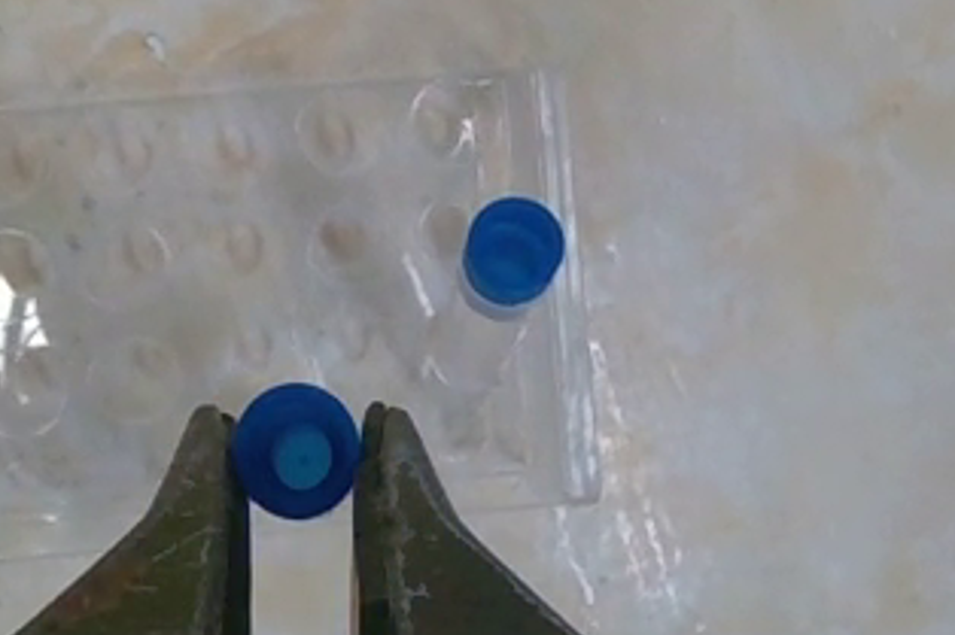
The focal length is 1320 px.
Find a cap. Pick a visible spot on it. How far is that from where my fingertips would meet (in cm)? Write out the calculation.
Where the fingertips would meet: at (318, 439), depth ≈ 14.9 cm
Cap: at (518, 235), depth ≈ 17.2 cm
Forward = object depth − fingertip depth = 17.2 − 14.9 = 2.3 cm
Right of the fingertips ≈ 2.5 cm
Down from the fingertips ≈ -2.3 cm
Straight-line distance = √(forward² + right² + down²) = √(2.3² + 2.5² + (-2.3)²) = 4.1 cm
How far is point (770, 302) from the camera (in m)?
0.260
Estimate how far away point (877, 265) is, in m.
0.262
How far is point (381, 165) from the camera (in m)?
0.252
